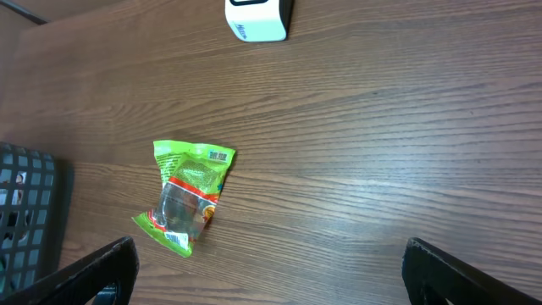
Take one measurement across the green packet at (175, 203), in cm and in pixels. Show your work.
Actual size ≈ 15.3 cm
Edge pixels: (162, 244), (195, 144)
Apparent size = √((195 − 162)² + (244 − 144)²) = 105 px
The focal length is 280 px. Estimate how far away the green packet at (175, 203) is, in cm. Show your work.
Distance = focal length × actual size / apparent size = 280 × 15.3 / 105 = 40.8 cm
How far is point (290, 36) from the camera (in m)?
0.43
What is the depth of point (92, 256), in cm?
7.6
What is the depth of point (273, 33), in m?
0.42
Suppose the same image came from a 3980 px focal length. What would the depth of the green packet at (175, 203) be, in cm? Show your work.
Distance = focal length × actual size / apparent size = 3980 × 15.3 / 105 = 579.9 cm
